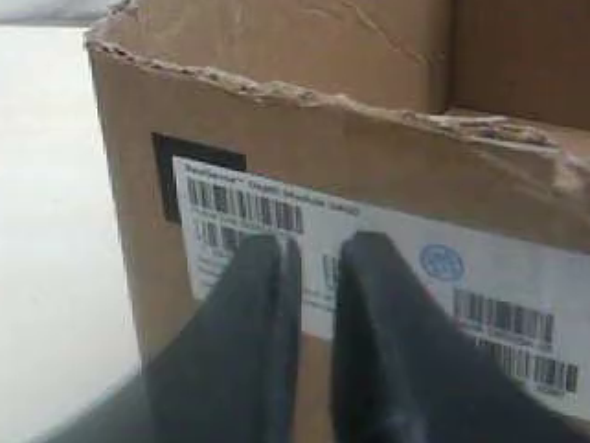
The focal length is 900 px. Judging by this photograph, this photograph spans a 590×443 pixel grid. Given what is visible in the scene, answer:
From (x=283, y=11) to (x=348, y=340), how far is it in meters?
0.234

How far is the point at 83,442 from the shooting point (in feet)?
0.228

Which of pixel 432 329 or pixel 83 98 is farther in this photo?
pixel 83 98

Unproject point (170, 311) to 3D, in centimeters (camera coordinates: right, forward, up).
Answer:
(-3.1, 23.5, -2.2)

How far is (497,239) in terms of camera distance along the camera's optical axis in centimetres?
17.9

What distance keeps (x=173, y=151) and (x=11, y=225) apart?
0.302m

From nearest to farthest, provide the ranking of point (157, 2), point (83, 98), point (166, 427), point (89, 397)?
point (166, 427)
point (157, 2)
point (89, 397)
point (83, 98)

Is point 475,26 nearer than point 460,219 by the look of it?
No

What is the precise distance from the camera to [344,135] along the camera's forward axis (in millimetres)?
181

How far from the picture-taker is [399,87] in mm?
430

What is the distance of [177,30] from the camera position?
0.811 feet

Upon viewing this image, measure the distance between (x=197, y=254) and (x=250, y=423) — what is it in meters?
0.148

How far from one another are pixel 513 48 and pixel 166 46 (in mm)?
290

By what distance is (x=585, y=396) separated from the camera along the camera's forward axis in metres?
0.191

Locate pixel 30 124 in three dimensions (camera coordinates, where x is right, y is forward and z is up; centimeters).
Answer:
(-16.5, 56.9, 6.1)

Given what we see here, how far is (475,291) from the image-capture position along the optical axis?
18.8 centimetres

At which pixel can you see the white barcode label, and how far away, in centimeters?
[530,295], 18.3 centimeters

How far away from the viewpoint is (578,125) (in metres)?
0.497
